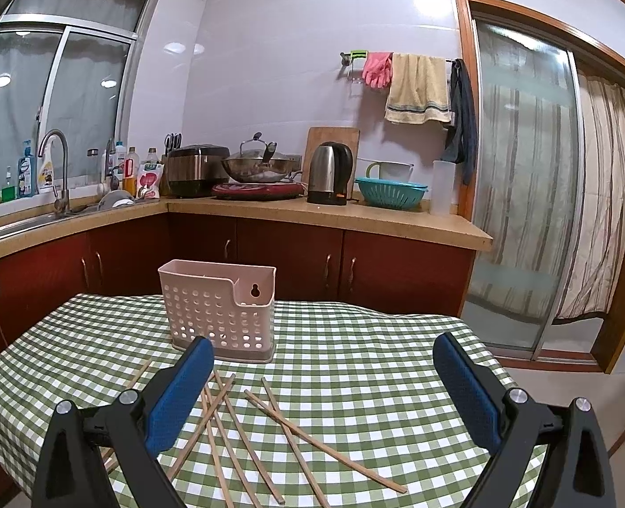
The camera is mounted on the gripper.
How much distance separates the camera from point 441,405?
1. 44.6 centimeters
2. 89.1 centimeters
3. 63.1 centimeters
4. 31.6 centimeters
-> 4
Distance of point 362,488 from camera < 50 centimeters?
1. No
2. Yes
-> 2
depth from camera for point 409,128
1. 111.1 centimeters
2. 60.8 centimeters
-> 1
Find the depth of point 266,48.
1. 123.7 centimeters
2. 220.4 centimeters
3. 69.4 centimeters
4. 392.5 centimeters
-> 1
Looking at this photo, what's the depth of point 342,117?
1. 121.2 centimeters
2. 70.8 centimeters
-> 1
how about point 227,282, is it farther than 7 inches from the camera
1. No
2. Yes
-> 2
